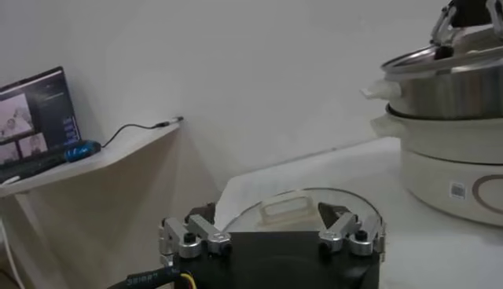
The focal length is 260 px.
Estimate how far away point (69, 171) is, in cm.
47.0
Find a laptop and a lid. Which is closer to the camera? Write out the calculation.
Laptop: pixel (39, 129), depth ≈ 78.4 cm
Lid: pixel (287, 212), depth ≈ 42.2 cm
Comparison: 42.2 < 78.4
Closer: lid
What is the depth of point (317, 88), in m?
0.698
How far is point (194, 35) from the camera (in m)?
0.700
